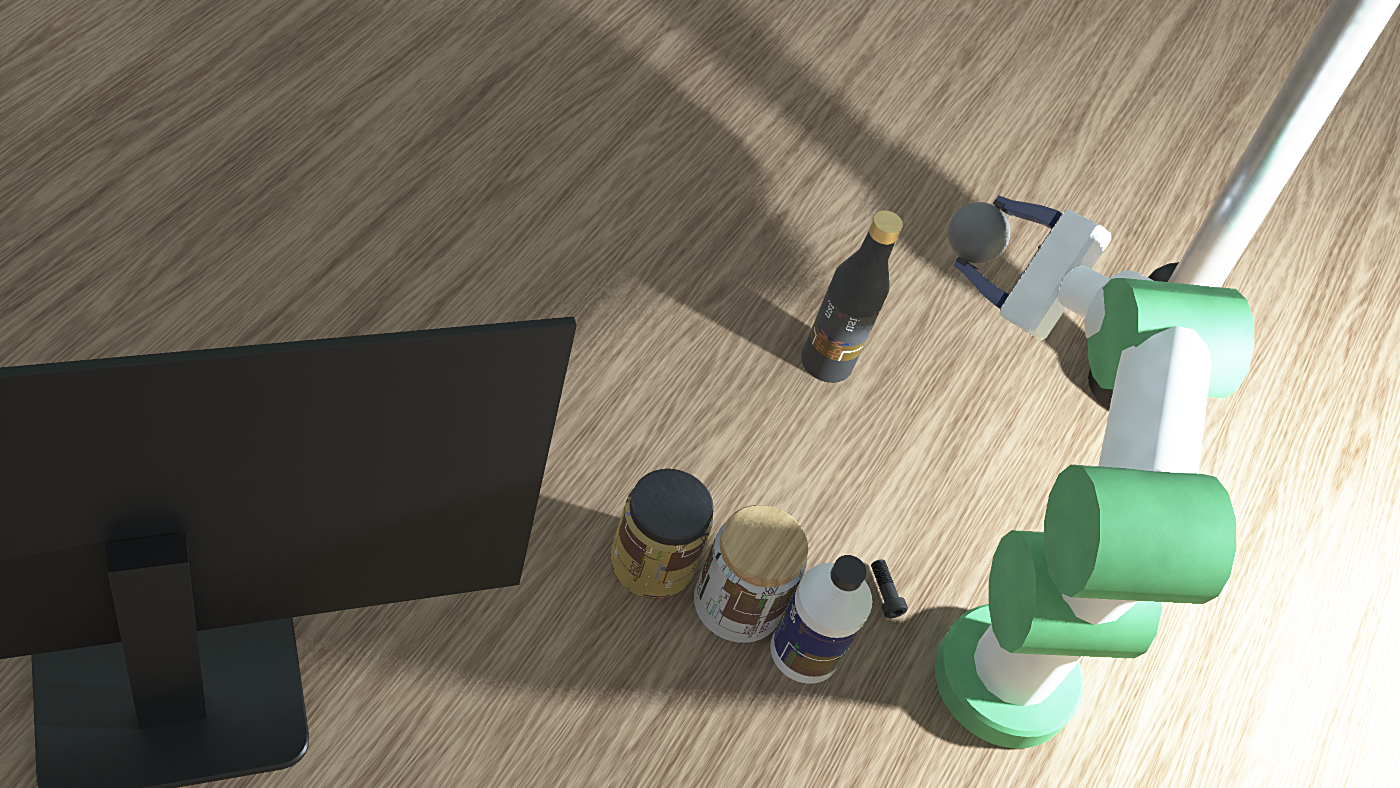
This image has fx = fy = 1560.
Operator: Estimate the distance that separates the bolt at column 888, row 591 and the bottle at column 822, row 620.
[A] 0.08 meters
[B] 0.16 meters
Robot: B
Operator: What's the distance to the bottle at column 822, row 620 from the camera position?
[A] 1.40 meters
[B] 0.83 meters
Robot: A
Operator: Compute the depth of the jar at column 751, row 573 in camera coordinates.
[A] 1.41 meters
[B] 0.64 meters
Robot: A
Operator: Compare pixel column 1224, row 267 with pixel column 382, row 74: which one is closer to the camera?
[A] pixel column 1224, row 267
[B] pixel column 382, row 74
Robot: A
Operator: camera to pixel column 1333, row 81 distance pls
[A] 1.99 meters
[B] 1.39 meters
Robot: B
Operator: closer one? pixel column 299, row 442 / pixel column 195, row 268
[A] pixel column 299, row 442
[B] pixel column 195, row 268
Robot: A
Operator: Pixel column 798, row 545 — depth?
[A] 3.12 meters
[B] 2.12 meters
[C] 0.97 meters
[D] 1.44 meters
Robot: D
